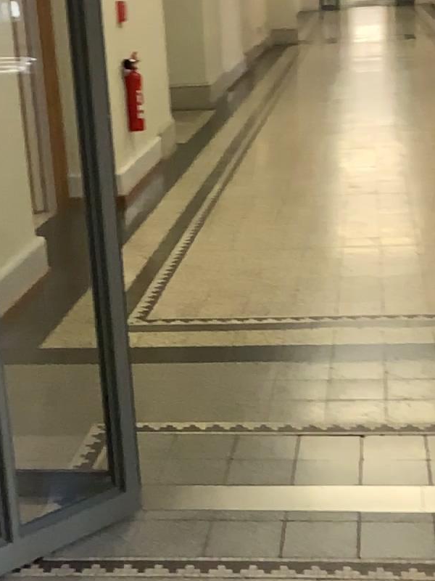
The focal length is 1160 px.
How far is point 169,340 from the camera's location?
4582mm

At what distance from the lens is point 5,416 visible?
9.61ft

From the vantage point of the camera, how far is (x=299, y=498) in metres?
3.26

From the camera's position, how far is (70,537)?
3.04 m

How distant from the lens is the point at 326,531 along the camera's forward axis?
3.07m

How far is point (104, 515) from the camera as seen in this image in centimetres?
313

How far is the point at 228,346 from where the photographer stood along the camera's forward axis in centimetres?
452

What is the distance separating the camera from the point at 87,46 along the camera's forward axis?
111 inches

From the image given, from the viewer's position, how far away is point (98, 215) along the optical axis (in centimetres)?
295
